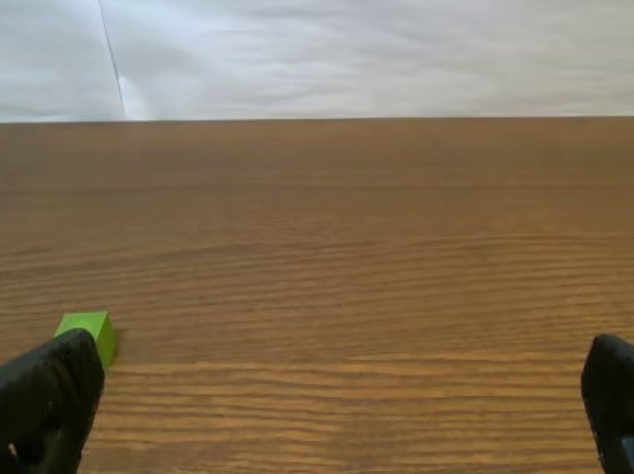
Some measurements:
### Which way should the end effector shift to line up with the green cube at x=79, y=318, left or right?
Left, judging by the image.

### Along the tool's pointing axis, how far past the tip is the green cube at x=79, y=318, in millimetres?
137 mm forward.

